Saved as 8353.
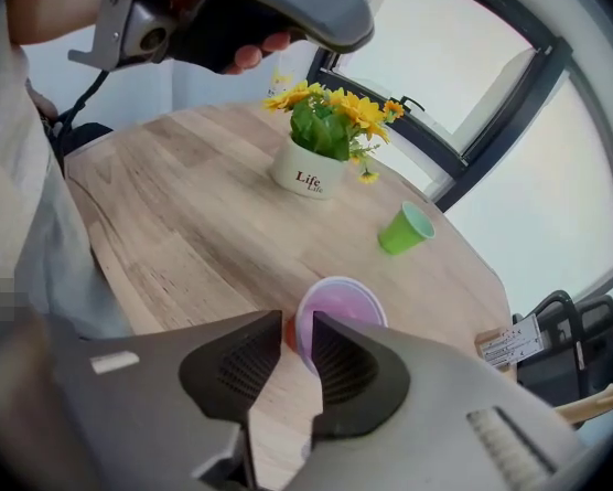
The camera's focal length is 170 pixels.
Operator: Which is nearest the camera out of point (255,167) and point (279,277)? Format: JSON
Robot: {"value": "point (279,277)"}
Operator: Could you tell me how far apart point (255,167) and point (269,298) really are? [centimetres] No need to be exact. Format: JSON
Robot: {"value_cm": 23}
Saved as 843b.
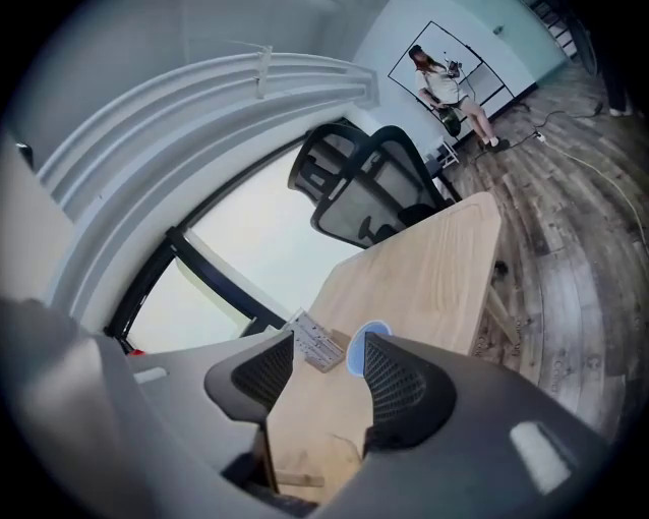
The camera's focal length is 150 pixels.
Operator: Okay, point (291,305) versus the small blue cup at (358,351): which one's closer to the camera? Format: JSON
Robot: {"value": "small blue cup at (358,351)"}
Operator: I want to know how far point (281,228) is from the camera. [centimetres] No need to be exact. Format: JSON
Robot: {"value_cm": 119}
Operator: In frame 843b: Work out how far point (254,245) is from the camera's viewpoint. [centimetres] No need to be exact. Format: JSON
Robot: {"value_cm": 108}
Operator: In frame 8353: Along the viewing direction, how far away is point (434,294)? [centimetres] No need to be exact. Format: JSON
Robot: {"value_cm": 28}
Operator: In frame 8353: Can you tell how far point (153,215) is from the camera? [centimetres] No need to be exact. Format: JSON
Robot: {"value_cm": 17}
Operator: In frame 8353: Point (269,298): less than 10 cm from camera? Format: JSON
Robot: {"value": false}
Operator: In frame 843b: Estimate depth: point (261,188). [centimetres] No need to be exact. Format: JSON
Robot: {"value_cm": 120}
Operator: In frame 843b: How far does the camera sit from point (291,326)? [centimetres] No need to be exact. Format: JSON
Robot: {"value_cm": 32}
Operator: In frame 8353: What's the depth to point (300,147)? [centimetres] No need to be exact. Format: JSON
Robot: {"value_cm": 22}
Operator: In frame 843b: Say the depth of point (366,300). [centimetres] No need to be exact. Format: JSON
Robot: {"value_cm": 39}
